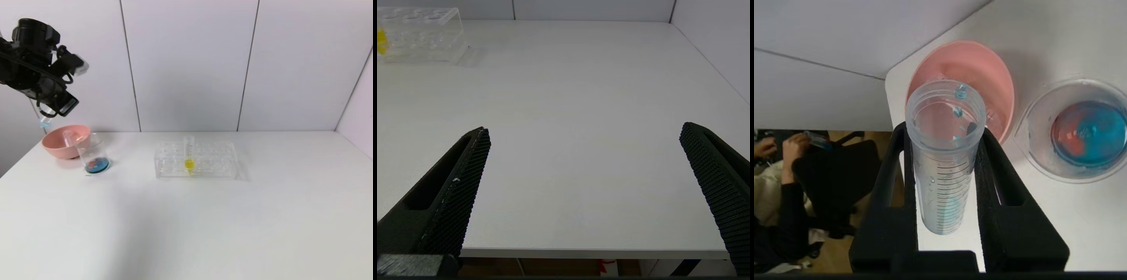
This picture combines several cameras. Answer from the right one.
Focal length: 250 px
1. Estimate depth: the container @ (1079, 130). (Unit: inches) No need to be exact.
11 in
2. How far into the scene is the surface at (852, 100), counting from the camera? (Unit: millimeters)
576 mm
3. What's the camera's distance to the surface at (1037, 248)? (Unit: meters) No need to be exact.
0.07 m
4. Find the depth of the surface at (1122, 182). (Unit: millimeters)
271 mm
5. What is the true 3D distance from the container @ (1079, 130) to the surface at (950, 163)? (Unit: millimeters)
236 mm
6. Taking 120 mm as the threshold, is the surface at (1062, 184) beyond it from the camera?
yes
